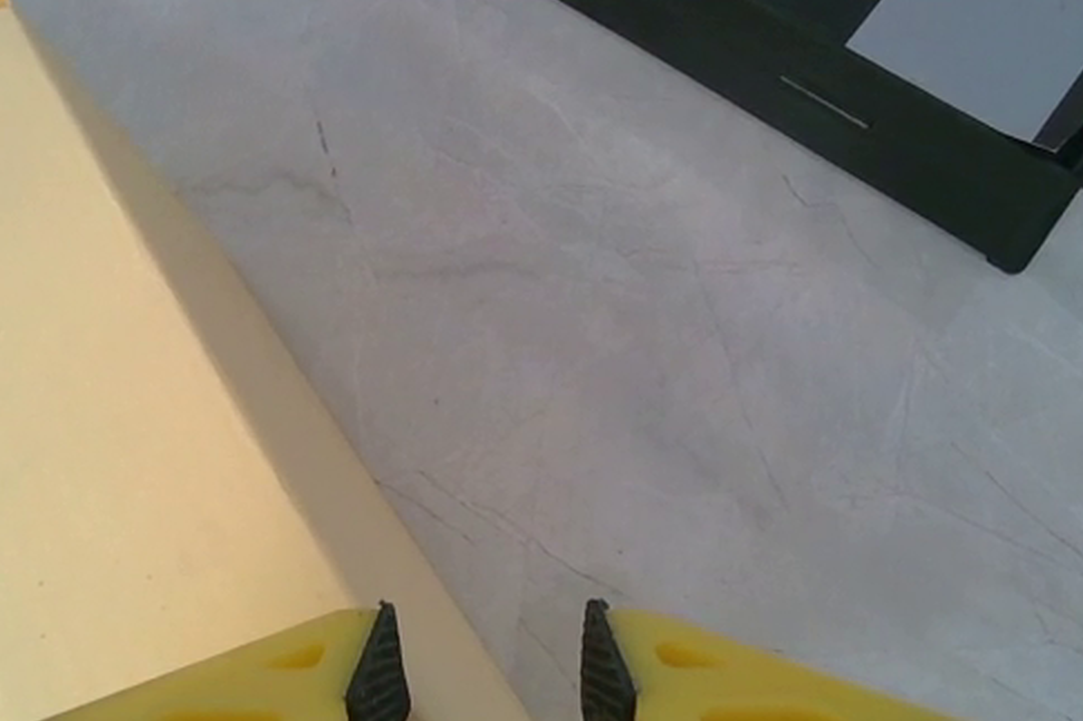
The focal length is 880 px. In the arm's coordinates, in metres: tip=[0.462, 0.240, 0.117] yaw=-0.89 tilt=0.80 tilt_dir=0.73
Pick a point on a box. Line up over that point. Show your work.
Box: at (85, 369)
Spot straight below the gripper: (519, 648)
Gap right in the image ~ -0.051 m
Gap up in the image ~ 0.035 m
Image right, in the arm's axes = (cos(yaw), sin(yaw)) = (cos(-0.89), sin(-0.89)) = (0.629, -0.777)
Image up, in the arm's axes = (-sin(yaw), cos(yaw)) = (0.777, 0.629)
Move = gap right * image right + gap up * image up = -0.051 * (0.629, -0.777) + 0.035 * (0.777, 0.629) = (-0.005, 0.062) m
Goal = tip + move = (0.462, 0.240) + (-0.005, 0.062) = (0.457, 0.302) m
Length of the move = sqrt((-0.005)**2 + 0.062**2) = 0.062 m
Lined up to begin with (within 0.02 m)? 0.062 >= 0.02, so no
